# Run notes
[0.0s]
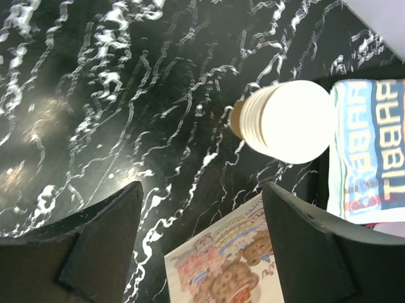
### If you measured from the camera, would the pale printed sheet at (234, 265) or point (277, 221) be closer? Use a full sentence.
In the depth comparison of the pale printed sheet at (234, 265) and point (277, 221), the closer one is point (277, 221).

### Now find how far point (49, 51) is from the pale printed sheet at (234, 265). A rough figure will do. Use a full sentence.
As the crow flies, the pale printed sheet at (234, 265) to point (49, 51) is 377 millimetres.

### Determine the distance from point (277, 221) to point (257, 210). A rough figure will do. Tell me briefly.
The distance of point (277, 221) from point (257, 210) is about 285 millimetres.

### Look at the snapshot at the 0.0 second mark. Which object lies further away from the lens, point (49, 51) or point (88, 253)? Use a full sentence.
Of point (49, 51) and point (88, 253), the one sitting further away is point (49, 51).

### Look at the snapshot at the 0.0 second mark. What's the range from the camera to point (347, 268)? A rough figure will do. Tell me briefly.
The depth at point (347, 268) is 62 millimetres.

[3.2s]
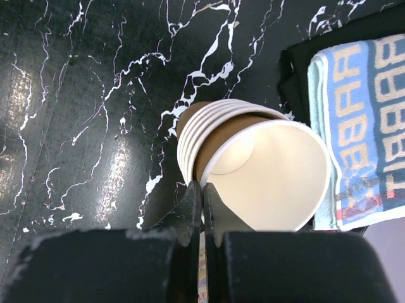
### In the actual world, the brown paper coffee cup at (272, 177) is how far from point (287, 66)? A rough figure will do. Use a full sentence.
Measured point to point, the brown paper coffee cup at (272, 177) and point (287, 66) are 172 millimetres apart.

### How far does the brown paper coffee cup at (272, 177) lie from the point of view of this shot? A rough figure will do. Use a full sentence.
The distance between the lens and the brown paper coffee cup at (272, 177) is 197 millimetres.

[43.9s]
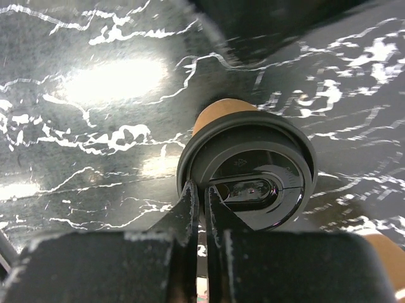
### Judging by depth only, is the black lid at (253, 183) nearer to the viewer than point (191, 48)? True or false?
true

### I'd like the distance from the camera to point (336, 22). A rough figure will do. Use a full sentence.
From where the picture was taken, point (336, 22) is about 212 millimetres away.

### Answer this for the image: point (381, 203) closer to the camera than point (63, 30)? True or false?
false

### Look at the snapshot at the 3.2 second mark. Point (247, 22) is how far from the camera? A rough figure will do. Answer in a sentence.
The distance from the camera to point (247, 22) comes out to 275 millimetres.

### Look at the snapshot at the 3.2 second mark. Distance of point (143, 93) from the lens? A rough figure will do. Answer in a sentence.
The distance from the camera to point (143, 93) comes out to 272 millimetres.

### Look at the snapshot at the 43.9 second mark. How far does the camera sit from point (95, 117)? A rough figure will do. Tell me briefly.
The z-distance from the camera to point (95, 117) is 236 millimetres.

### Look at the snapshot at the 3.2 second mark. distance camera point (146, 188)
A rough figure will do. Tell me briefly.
From the lens, point (146, 188) is about 308 millimetres away.

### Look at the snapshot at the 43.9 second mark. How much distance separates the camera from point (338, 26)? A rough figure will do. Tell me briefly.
Point (338, 26) lies at roughly 213 millimetres from the camera.

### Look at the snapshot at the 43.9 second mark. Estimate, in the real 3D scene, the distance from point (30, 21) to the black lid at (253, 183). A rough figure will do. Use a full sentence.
Between point (30, 21) and the black lid at (253, 183), the distance is 216 millimetres.

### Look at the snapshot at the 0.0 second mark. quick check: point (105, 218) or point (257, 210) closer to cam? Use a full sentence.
Comparing how far point (105, 218) and point (257, 210) are from the camera, the nearer is point (105, 218).

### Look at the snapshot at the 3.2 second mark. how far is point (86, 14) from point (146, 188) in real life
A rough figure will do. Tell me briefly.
The straight-line distance between point (146, 188) and point (86, 14) is 197 millimetres.

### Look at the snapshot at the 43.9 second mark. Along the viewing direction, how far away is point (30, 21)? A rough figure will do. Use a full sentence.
The estimated depth of point (30, 21) from the camera is 197 millimetres.

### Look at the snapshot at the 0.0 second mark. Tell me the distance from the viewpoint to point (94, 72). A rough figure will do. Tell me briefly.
The range from the camera to point (94, 72) is 351 millimetres.

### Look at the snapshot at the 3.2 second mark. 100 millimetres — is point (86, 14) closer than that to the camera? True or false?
false

